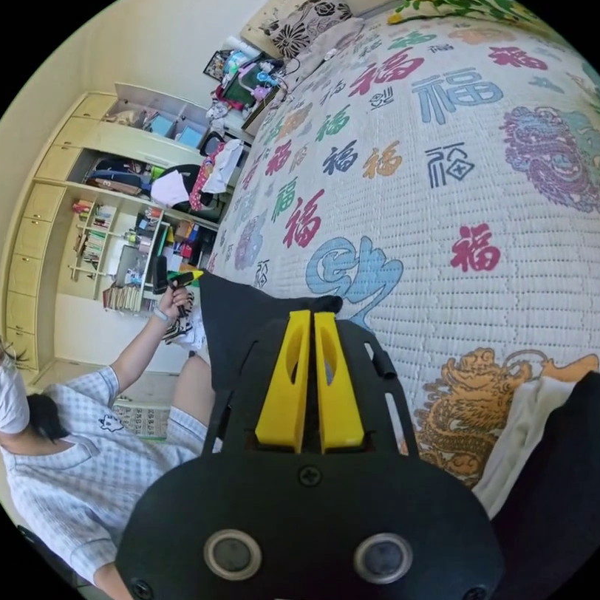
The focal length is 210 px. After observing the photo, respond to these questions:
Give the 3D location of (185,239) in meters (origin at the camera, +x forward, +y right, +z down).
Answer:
(1.958, -1.203, -0.647)

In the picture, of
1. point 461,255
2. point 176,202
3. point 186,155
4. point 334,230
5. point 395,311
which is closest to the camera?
point 461,255

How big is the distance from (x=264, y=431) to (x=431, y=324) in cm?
15.8

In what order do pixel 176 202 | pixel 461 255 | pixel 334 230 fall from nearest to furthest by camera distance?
pixel 461 255 → pixel 334 230 → pixel 176 202

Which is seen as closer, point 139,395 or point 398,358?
point 398,358

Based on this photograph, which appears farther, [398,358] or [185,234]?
[185,234]

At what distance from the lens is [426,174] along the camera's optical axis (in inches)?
6.94

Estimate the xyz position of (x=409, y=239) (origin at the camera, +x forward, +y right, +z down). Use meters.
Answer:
(0.185, 0.108, -0.062)

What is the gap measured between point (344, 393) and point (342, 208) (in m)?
0.26

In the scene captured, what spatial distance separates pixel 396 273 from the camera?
19.0 centimetres

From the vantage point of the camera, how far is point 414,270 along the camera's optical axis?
0.576ft

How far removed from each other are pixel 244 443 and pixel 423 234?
8.29 inches

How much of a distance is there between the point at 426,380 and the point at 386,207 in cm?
18.7

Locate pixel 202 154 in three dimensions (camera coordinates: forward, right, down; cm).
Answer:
(137.0, -80.2, -119.3)

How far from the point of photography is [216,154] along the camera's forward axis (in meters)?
1.26

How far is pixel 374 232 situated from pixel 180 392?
0.70 m

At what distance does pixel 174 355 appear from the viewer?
94.37 inches

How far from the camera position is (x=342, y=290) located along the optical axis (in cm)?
24.2

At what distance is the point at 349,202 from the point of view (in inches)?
10.26

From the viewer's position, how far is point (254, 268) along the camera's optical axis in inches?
18.05

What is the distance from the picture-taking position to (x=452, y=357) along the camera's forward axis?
0.13 m

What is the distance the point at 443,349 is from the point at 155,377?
289.3 centimetres

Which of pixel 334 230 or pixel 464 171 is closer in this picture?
pixel 464 171
